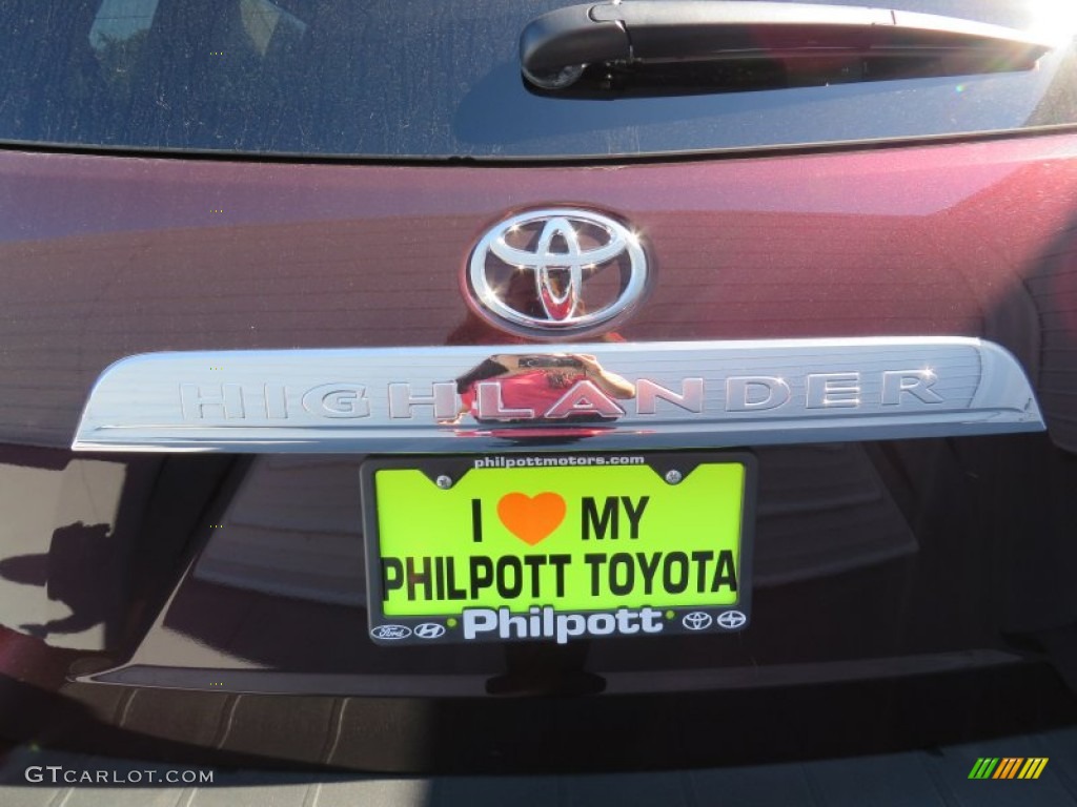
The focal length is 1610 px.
[request] How long is the highlander chrome badge at (554, 397) from one end to the other, in metres? Format: JSON
[reply] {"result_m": 0.76}
[request] Which is the bigger of the two objects in reality, the chrome toyota emblem at (555, 272) or the green license plate at (554, 545)? Format: JSON
[reply] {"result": "green license plate"}
